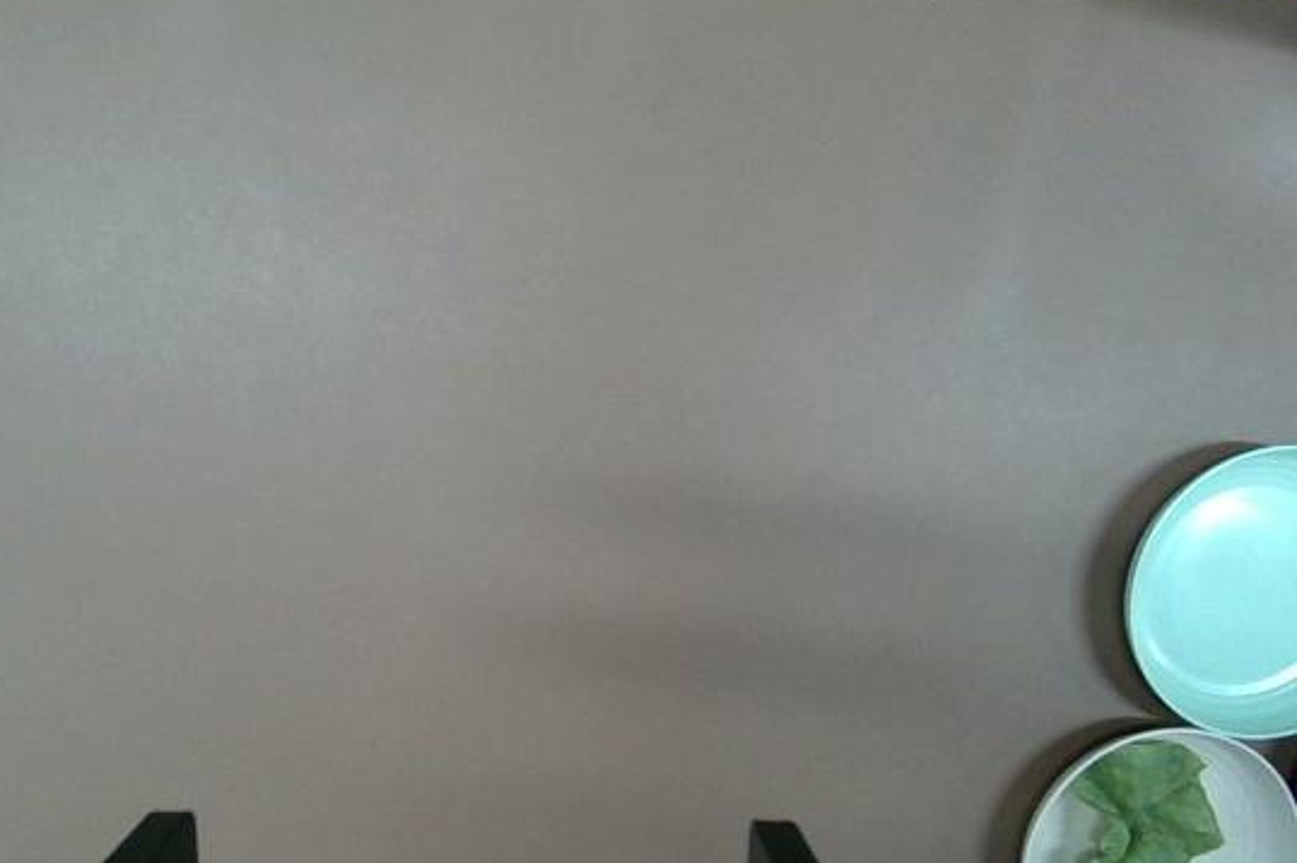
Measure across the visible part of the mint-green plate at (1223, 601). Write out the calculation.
Actual size ≈ 17.7 cm
Edges: (1210, 468), (1210, 731)
Size in pixels = 731 − 468 = 263 px
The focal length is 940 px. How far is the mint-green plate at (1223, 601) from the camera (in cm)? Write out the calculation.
Depth = focal length × actual size ÷ size in pixels = 940 × 17.7 ÷ 263 = 63.3 cm
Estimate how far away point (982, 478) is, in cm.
61.2
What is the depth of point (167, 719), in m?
0.60
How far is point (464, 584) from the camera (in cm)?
60.3
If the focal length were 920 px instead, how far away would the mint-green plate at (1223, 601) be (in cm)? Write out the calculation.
Depth = focal length × actual size ÷ size in pixels = 920 × 17.7 ÷ 263 = 61.9 cm
